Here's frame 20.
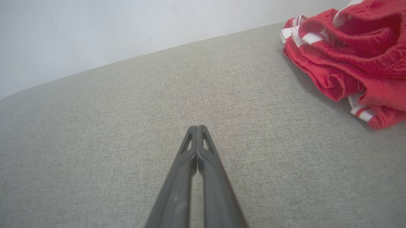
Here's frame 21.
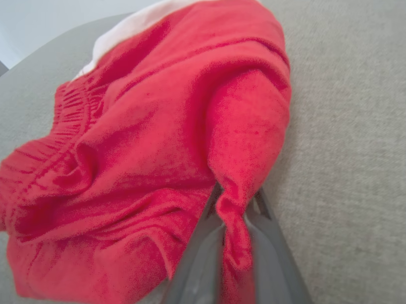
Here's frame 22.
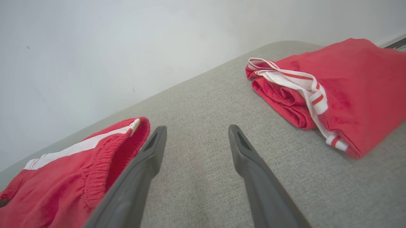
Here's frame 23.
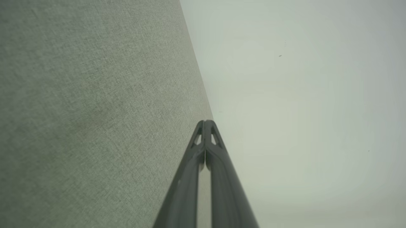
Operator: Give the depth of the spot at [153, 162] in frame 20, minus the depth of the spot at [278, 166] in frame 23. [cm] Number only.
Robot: -57.4
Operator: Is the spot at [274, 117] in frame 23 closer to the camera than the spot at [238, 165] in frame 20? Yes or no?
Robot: No
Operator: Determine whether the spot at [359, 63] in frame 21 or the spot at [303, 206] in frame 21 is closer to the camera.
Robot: spot at [303, 206] in frame 21
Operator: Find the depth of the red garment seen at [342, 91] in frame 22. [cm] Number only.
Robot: 15.0
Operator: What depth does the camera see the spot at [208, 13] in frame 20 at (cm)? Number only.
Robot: 49.3
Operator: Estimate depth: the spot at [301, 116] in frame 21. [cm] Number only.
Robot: 13.5
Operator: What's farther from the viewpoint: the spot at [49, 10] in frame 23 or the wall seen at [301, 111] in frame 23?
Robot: wall seen at [301, 111] in frame 23
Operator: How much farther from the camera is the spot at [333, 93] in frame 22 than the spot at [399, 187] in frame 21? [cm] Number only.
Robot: 6.5
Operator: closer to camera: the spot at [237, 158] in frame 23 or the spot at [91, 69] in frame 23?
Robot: spot at [91, 69] in frame 23
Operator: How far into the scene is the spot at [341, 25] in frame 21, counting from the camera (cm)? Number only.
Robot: 18.6
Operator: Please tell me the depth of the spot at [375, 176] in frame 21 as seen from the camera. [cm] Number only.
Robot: 9.5
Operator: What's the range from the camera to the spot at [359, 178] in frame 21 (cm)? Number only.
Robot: 9.8
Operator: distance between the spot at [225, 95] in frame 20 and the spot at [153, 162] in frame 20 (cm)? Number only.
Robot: 11.7
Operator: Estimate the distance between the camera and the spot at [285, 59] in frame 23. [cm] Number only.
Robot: 52.4
